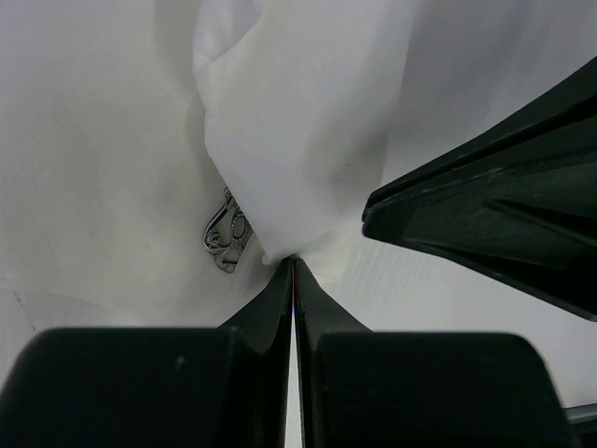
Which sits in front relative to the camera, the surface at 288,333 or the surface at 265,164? The surface at 288,333
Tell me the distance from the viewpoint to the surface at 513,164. 9.5 cm
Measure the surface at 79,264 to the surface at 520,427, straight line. 13.6 cm
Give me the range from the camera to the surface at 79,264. 12.7 cm
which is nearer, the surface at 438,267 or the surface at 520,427 The surface at 520,427
